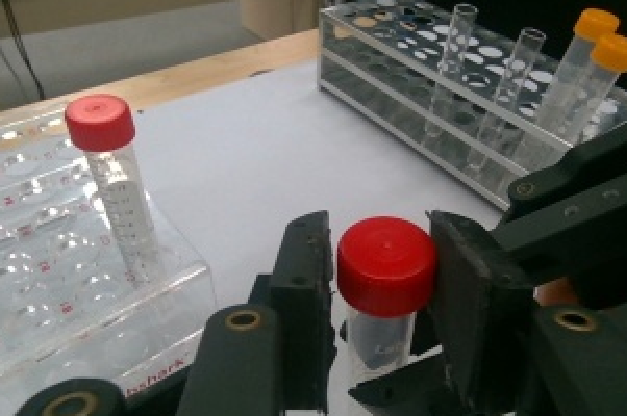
[request] Going straight to the red cap @ (386,258) from the orange cap @ (617,50), does the wrist move toward the image's left or right side?
[A] left [B] right
[reply] [A] left
[request] If the orange cap @ (617,50) tows the red cap @ (386,258) behind it, which way is the pair heading in the image, right or left?
[A] left [B] right
[reply] [B] right
[request] Which of the red cap @ (386,258) or the orange cap @ (617,50) would a wiper moving upward from the image's bottom border reach sooner?
[A] the red cap [B] the orange cap
[reply] [A] the red cap
